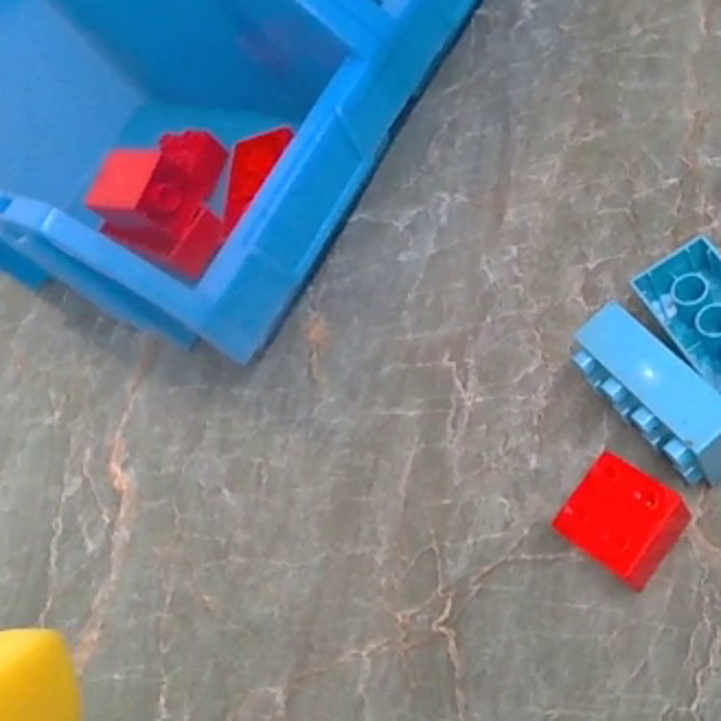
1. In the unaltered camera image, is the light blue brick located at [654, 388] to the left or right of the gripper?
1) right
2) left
1) right
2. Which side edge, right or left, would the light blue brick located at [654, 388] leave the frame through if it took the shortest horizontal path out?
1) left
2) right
2) right
